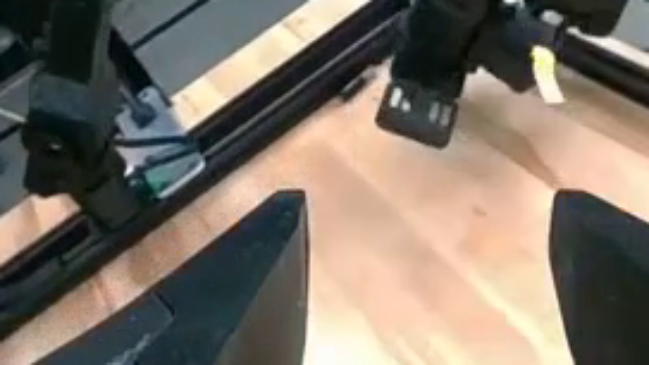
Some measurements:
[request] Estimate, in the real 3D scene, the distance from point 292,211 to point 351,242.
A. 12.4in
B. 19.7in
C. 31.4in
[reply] B
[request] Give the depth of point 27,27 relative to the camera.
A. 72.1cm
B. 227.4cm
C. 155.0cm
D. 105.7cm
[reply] D
